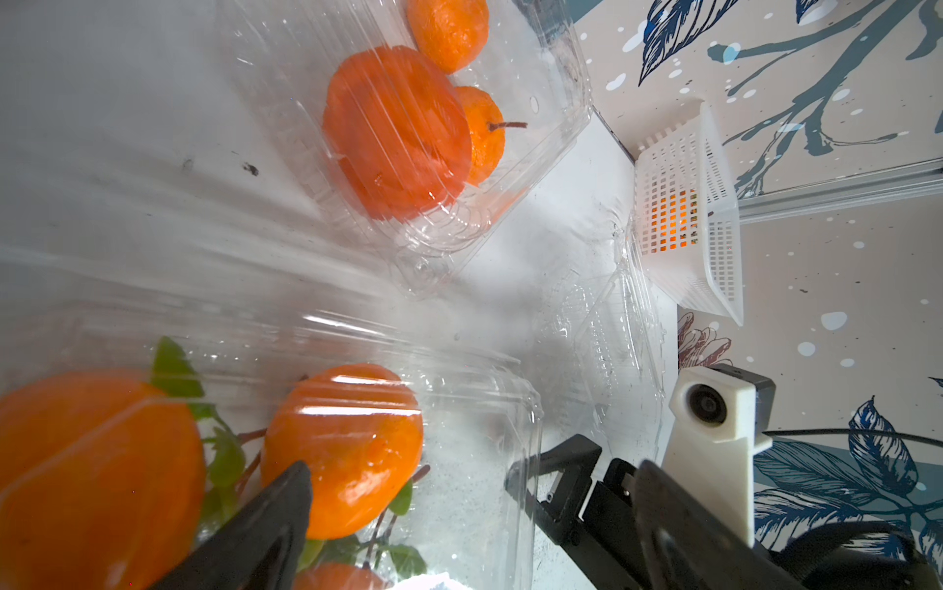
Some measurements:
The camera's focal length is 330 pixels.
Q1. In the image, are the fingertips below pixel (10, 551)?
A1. No.

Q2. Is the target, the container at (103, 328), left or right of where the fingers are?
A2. Left.

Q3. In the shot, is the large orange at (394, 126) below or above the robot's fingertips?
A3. Above.

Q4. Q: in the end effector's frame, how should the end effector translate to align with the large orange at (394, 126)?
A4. Left 3.3 cm, up 8.2 cm.

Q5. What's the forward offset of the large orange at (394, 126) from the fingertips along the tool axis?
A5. 9.8 cm.

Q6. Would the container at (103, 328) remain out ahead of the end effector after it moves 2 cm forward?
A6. Yes.

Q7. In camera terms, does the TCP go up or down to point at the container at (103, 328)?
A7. Up.

